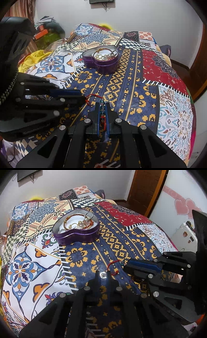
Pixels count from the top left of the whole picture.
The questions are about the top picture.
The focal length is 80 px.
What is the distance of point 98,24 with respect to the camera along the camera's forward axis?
111.7cm

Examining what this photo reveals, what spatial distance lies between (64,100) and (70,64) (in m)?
0.162

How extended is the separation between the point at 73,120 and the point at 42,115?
0.187ft

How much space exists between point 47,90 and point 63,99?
3.9 cm

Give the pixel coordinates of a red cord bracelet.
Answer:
(103, 110)

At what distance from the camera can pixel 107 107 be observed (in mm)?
104

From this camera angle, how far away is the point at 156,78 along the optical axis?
0.481 feet

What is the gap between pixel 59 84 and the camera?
0.169 meters

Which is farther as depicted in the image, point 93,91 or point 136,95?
point 93,91

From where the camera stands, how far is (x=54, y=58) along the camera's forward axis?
0.221 meters

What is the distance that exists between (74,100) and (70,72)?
0.369 feet

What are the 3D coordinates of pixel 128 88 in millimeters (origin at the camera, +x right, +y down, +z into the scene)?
(51, 6, 139)

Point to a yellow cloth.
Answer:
[32,58]

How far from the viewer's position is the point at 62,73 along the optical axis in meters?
0.200

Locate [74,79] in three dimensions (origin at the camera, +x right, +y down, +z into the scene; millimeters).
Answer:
(-62, -14, 180)

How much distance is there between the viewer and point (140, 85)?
5.55 inches

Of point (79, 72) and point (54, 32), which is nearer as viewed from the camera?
point (79, 72)

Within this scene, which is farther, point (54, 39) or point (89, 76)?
point (54, 39)

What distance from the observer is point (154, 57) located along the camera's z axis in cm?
20.9
